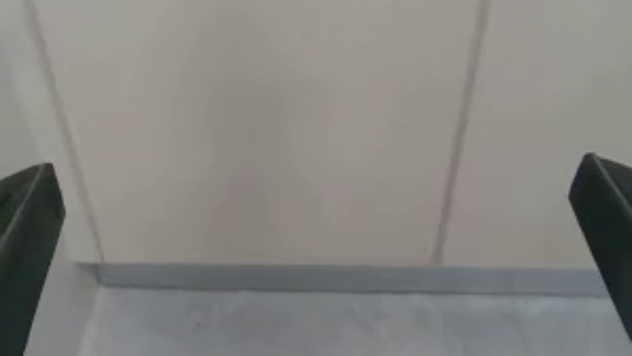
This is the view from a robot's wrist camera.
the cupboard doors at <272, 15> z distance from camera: 22.8 in
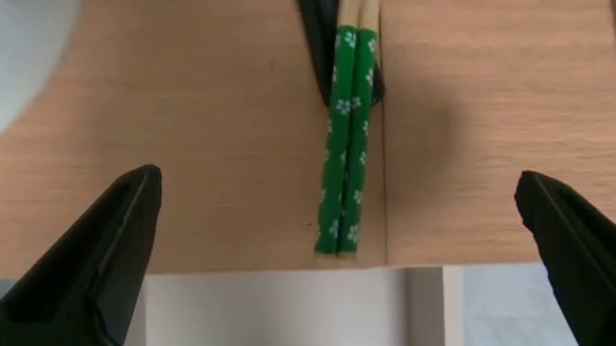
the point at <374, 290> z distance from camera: 20.9 in
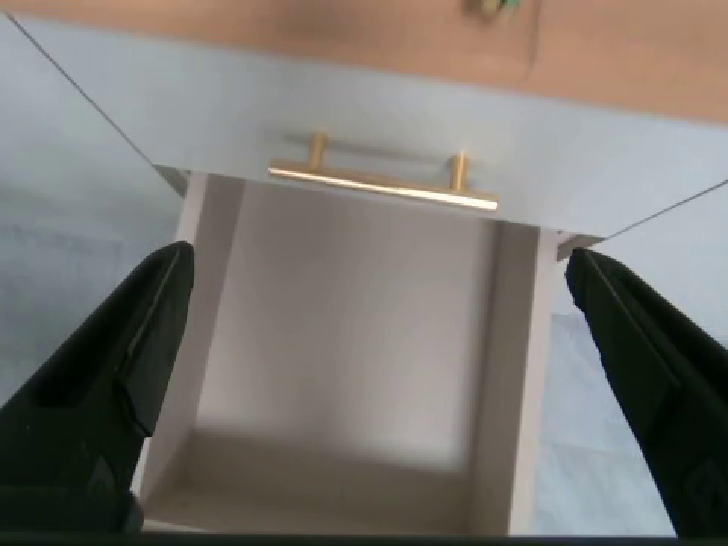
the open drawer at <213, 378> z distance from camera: 21.5 in
